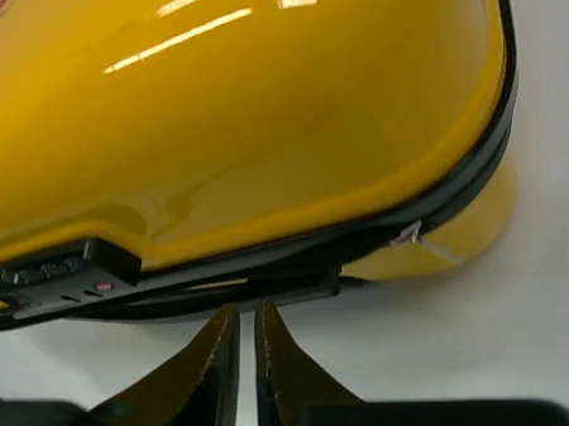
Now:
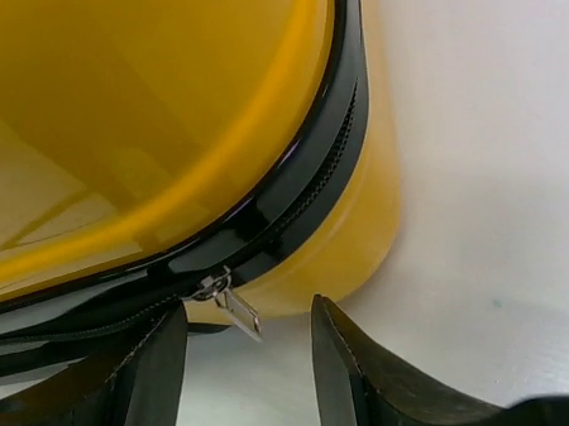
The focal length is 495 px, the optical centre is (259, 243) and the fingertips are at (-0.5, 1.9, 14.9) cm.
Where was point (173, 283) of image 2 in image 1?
[385, 231]
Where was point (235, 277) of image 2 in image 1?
[424, 227]
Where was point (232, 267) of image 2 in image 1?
[423, 220]
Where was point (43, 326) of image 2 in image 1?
[277, 262]
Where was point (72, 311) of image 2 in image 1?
[303, 251]
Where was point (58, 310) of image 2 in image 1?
[293, 250]
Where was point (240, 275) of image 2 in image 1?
[429, 224]
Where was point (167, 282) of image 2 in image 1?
[380, 231]
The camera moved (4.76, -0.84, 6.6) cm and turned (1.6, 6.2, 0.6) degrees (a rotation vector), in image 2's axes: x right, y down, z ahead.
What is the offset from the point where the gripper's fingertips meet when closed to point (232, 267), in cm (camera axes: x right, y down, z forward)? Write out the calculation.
Same point in image 1: (423, 220)
Lens distortion: small
With the camera's turn undone = (423, 220) rotated by (-1.6, -6.2, -0.6) degrees = (365, 233)
Shift in x = 365 - 232 = 133 px
Pixels from centre = 365 - 259 = 106 px
Depth = (focal length · move right - pixels from centre · move ahead) / shift = (495 · 4.76 - 106 · 6.6) / 133 = (2356.2 - 699.6) / 133 = 1656.6 / 133 = 12.5 cm
Right of the camera = (x - centre x) · depth / focal length = (232 - 259) · 12.5 / 495 = -0.7 cm
Down from the camera = (y - centre y) · depth / focal length = (267 - 243) · 12.5 / 495 = 0.6 cm
From the fingertips = (right, down, depth) - fingertips = (-0.7, 0.6, 12.5) - (-0.5, 1.9, 14.9) = (-0.2, -1.3, -2.4) cm
Would closing now pinch that exact spot? no
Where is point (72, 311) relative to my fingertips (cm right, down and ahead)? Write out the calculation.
Same point in image 1: (303, 251)
Lens distortion: small
With the camera's turn undone = (303, 251) rotated by (-1.6, -6.2, -0.6) degrees = (249, 265)
Shift in x = 249 - 72 = 177 px
Pixels from centre = 249 - 259 = -10 px
Depth = (focal length · move right - pixels from centre · move ahead) / shift = (495 · 4.76 - (-10) · 6.6) / 177 = (2356.2 - (-66)) / 177 = 2422.2 / 177 = 13.7 cm
Right of the camera = (x - centre x) · depth / focal length = (72 - 259) · 13.7 / 495 = -5.2 cm
Down from the camera = (y - centre y) · depth / focal length = (311 - 243) · 13.7 / 495 = 1.9 cm
From the fingertips = (right, down, depth) - fingertips = (-5.2, 1.9, 13.7) - (-0.5, 1.9, 14.9) = (-4.7, 0.0, -1.2) cm
Would closing now pinch that exact spot? maybe
